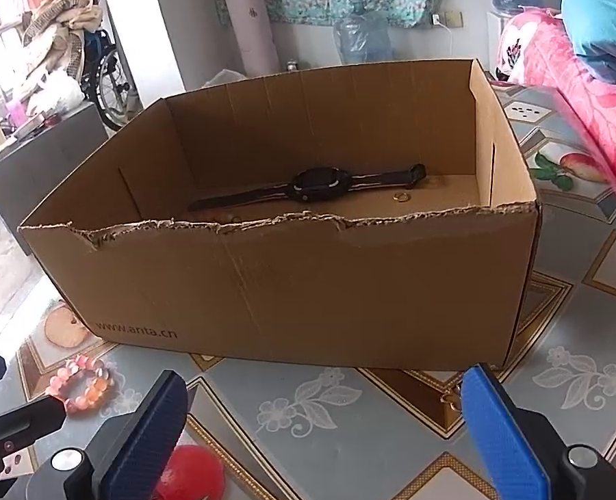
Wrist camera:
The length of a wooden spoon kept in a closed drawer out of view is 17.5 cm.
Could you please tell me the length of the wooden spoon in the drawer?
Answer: 17.5 cm
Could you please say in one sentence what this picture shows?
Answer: A gripper's view of an open cardboard box with a black watch inside, standing on a table with a patterned covering.
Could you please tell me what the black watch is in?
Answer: A cardboard box
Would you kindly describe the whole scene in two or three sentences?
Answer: An open cardboard box with a roughly cut front edge stands on a grey, floral-patterned table covering, with a black watch and a small gold-coloured ring-shaped item inside. A beaded bracelet and a round red object lie in front of it, near the blue-padded gripper fingers. Behind are a large clear water bottle, a wheel with spokes and some pink fabric.
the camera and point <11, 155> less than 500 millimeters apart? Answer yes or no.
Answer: no
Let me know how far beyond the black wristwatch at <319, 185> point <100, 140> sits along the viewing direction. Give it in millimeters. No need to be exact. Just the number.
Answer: 1153
